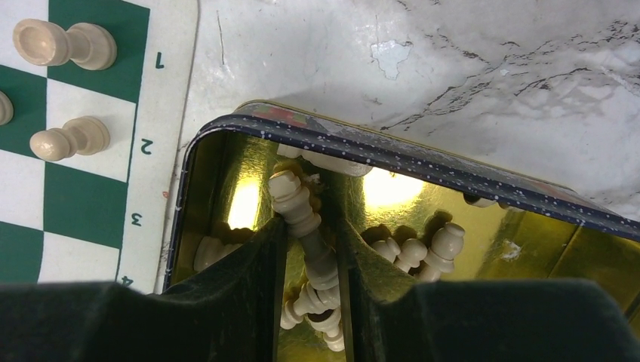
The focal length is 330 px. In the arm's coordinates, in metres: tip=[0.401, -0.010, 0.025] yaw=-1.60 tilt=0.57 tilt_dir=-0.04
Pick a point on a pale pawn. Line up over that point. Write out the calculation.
Pale pawn: at (447, 241)
Where the gripper would land: (310, 224)
Offset right in the image ≈ 0.063 m
Offset up in the image ≈ -0.008 m
Image right, in the arm's axes = (cos(yaw), sin(yaw)) = (cos(-1.60), sin(-1.60)) = (-0.029, -1.000)
Image up, in the arm's axes = (-sin(yaw), cos(yaw)) = (1.000, -0.029)
Move = offset right × image right + offset up × image up = 0.063 × (-0.029, -1.000) + (-0.008) × (1.000, -0.029) = (-0.010, -0.063) m
Target = tip + move = (0.401, -0.010) + (-0.010, -0.063) = (0.391, -0.073) m
Distance to move = √((-0.010)² + (-0.063)²) = 0.064 m
Lined up before the move (within 0.02 m)? 0.064 ≥ 0.02, so no
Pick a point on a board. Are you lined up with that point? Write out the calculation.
Board: at (83, 209)
Where the gripper would land: (310, 224)
Offset right in the image ≈ -0.107 m
Offset up in the image ≈ 0.007 m
Image right, in the arm's axes = (cos(yaw), sin(yaw)) = (cos(-1.60), sin(-1.60)) = (-0.029, -1.000)
Image up, in the arm's axes = (-sin(yaw), cos(yaw)) = (1.000, -0.029)
Move = offset right × image right + offset up × image up = -0.107 × (-0.029, -1.000) + 0.007 × (1.000, -0.029) = (0.010, 0.107) m
Target = tip + move = (0.401, -0.010) + (0.010, 0.107) = (0.411, 0.097) m
Distance to move = √(0.010² + 0.107²) = 0.107 m
Lined up (within 0.02 m)? 0.107 ≥ 0.02, so no
